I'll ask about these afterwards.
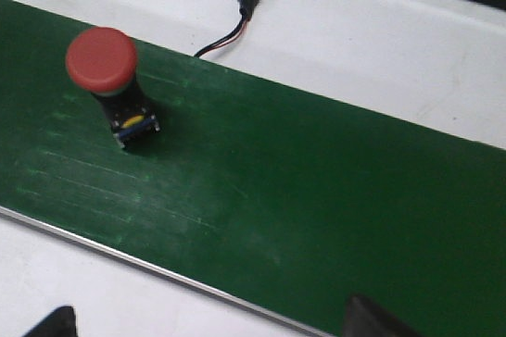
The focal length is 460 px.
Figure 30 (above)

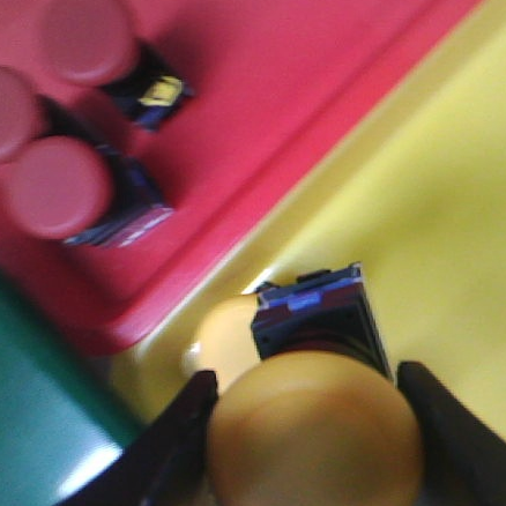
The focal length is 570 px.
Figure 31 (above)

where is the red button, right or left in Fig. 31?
left
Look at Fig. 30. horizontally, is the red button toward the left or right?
left
